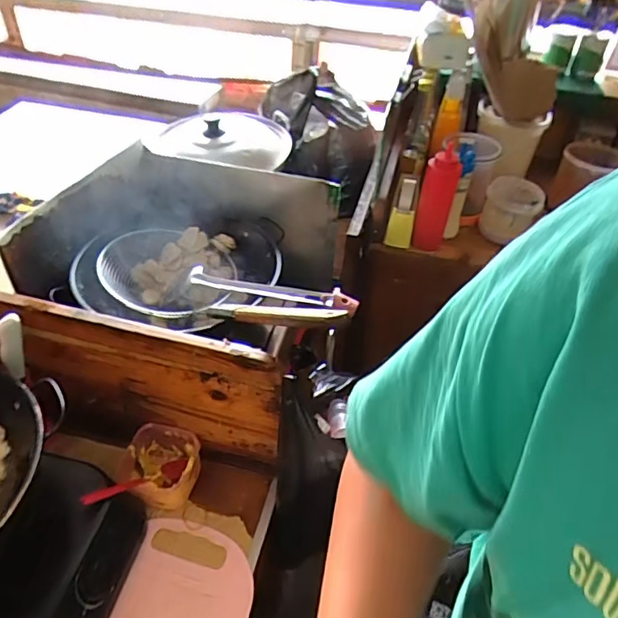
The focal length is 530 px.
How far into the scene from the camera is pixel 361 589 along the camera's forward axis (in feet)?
1.127

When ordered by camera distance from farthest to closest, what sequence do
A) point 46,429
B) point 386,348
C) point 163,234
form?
point 386,348 → point 163,234 → point 46,429

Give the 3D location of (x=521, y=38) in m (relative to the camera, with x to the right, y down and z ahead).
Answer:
(0.513, -0.654, 1.287)

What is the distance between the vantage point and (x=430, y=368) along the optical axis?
0.313m

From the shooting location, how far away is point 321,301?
31.69 inches

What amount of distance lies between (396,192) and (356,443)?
2.759 feet

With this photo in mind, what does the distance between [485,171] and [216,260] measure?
0.598 m

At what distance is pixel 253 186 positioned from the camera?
1.009 meters

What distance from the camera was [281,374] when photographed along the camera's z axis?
65.0 cm

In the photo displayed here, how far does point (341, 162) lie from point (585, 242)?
43.71 inches

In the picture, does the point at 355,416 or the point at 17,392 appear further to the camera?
the point at 17,392

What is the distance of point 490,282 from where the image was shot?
0.266 meters

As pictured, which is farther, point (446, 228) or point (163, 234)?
point (446, 228)

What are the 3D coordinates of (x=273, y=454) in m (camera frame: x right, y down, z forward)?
(-0.051, 0.211, 0.773)

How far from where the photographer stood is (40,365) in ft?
2.524

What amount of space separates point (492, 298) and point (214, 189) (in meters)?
0.878

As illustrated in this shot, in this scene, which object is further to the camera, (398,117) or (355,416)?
(398,117)

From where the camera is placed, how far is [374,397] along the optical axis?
0.362 m

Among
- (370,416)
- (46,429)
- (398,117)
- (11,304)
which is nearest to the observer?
(370,416)

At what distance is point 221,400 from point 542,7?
1.223 m

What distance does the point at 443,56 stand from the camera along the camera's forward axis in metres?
1.185

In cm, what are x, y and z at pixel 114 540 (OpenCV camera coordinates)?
(-26.7, 31.8, 73.1)

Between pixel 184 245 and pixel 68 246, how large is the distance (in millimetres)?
221
